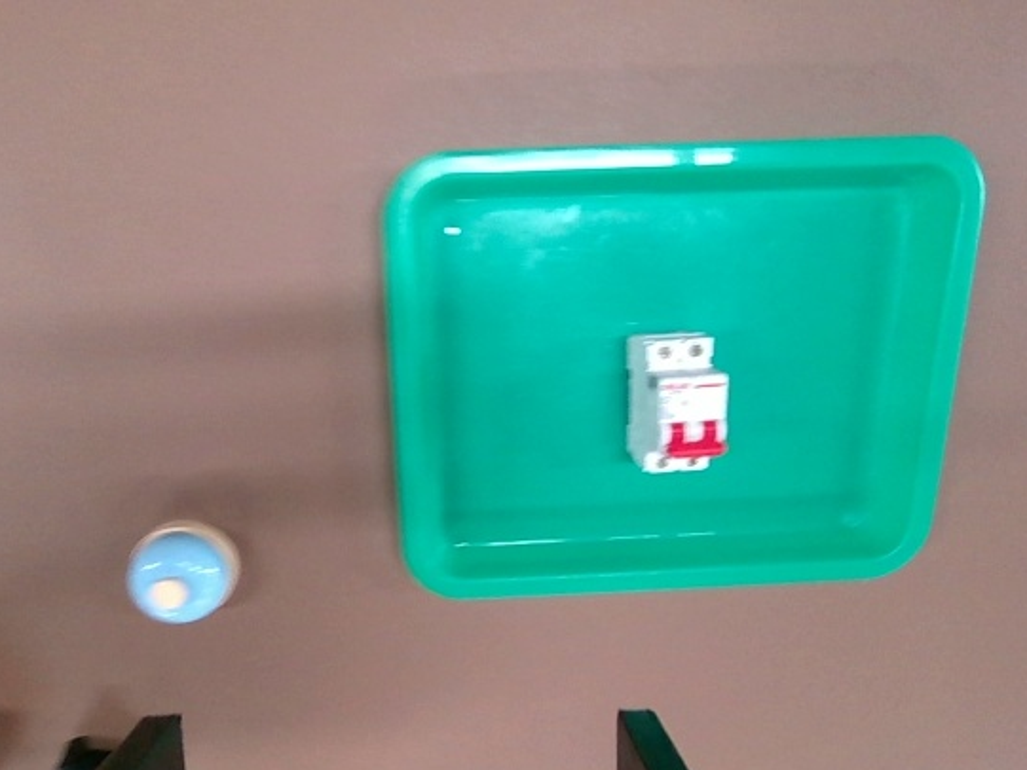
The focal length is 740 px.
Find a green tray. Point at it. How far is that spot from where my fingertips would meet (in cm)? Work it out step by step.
Where the fingertips would meet: at (400, 725), depth ≈ 16.4 cm
Green tray: at (821, 255), depth ≈ 43.5 cm
Ahead = object depth - fingertip depth = 43.5 - 16.4 = 27.1 cm
Right of the fingertips ≈ 23.3 cm
Down from the fingertips ≈ -18.1 cm
Straight-line distance = √(ahead² + right² + down²) = √(27.1² + 23.3² + (-18.1)²) = 40.1 cm
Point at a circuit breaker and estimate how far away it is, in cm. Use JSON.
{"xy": [678, 389], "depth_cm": 39.2}
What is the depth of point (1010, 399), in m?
0.464
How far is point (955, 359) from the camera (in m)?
0.433
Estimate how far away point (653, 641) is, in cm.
50.9
